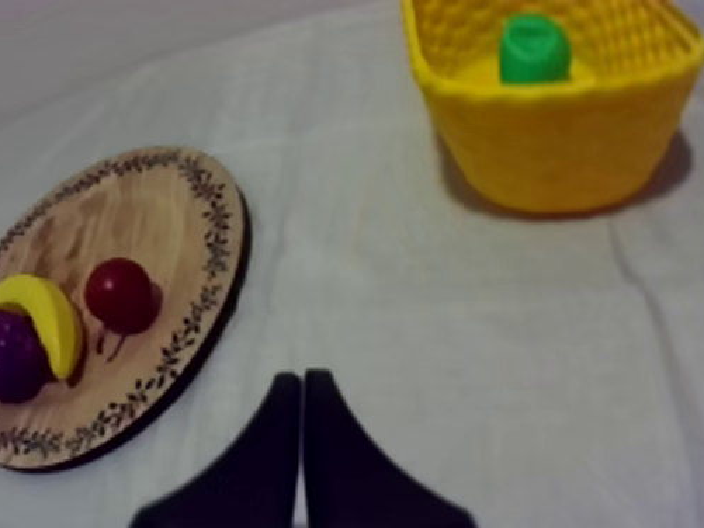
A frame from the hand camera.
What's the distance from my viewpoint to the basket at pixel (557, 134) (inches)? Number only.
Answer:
10.6
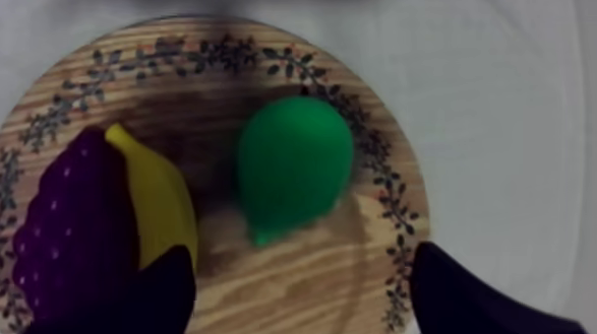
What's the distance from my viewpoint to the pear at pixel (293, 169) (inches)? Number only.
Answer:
7.0
